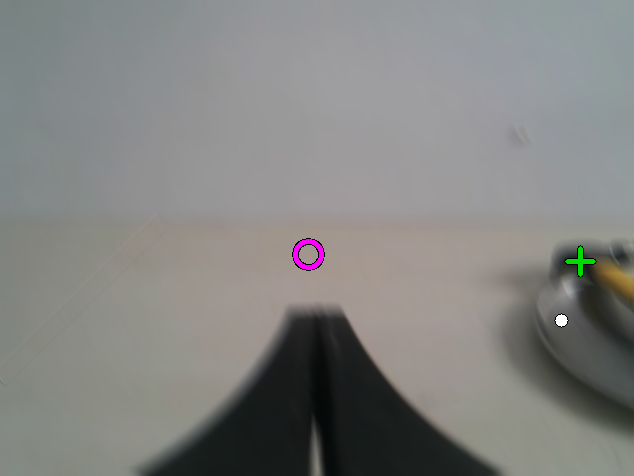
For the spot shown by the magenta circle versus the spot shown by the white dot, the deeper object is the spot shown by the magenta circle.
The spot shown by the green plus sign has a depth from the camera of 50 cm.
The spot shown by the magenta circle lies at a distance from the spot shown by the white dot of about 30 cm.
